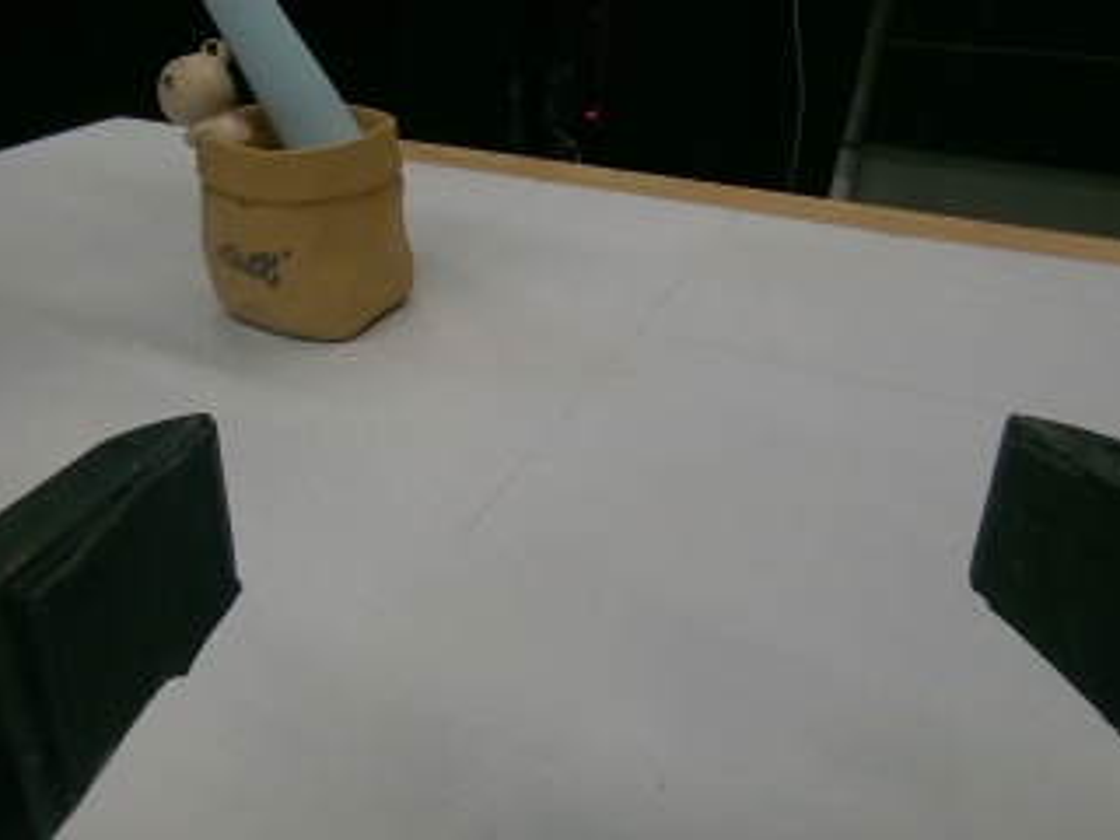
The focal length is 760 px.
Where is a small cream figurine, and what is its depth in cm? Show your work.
Location: (197, 82)
Opposite edges: (164, 108), (231, 89)
Span in the image = √((231 - 164)² + (108 - 89)²) = 70 px
Physical span ≈ 2.5 cm
Distance from the camera = focal length × physical span / span in the image = 760 × 2.5 / 70 = 27.1 cm
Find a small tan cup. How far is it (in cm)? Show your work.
Location: (309, 260)
Opposite edges: (206, 229), (401, 214)
Span in the image = √((401 - 206)² + (229 - 214)²) = 196 px
Physical span ≈ 7.6 cm
Distance from the camera = focal length × physical span / span in the image = 760 × 7.6 / 196 = 29.5 cm
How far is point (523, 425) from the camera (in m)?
0.255
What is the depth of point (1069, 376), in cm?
27.1
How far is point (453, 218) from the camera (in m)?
0.417
